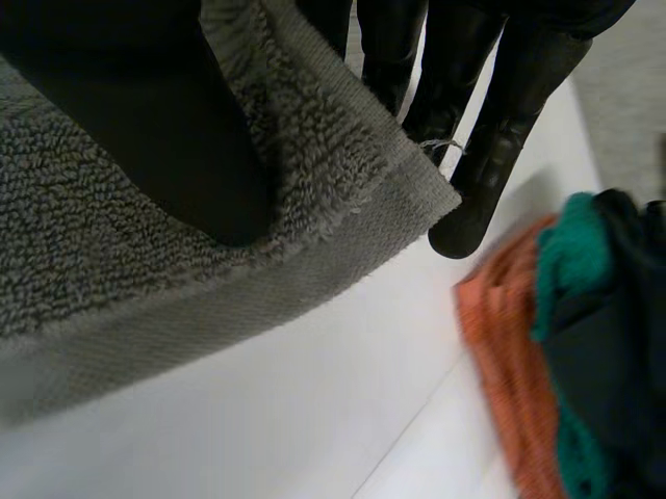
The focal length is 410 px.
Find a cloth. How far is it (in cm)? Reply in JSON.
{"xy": [495, 296], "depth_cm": 26.4}
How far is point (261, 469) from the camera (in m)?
0.171
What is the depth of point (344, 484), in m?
0.198
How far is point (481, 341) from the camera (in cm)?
27.3
